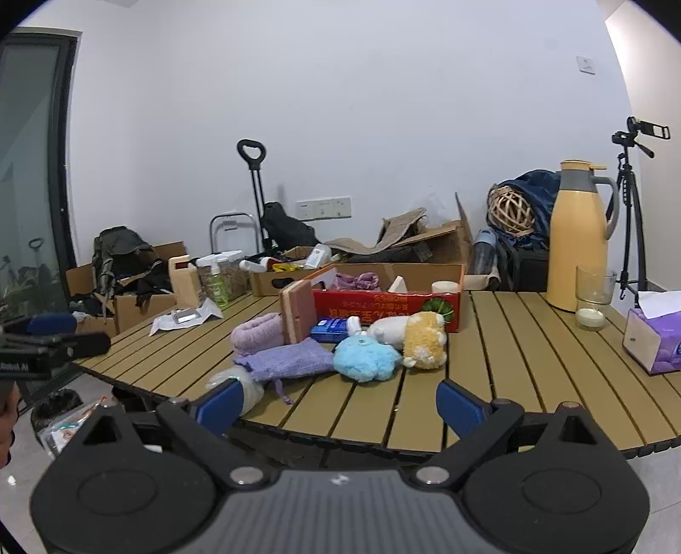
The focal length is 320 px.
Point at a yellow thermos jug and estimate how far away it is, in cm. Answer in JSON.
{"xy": [580, 233], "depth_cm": 46.7}
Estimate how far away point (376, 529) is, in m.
0.040
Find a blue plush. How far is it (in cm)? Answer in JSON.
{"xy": [360, 358], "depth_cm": 40.0}
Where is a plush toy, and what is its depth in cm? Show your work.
Pixel: (424, 333)
Edges: (404, 338), (446, 341)
Size in the image = sqrt((446 - 404)^2 + (341 - 338)^2) = 42 px
Actual size: about 5.6 cm
Depth = focal length * actual size / size in the image = 320 * 5.6 / 42 = 42.7 cm
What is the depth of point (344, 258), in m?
0.937
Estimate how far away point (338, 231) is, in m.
1.351
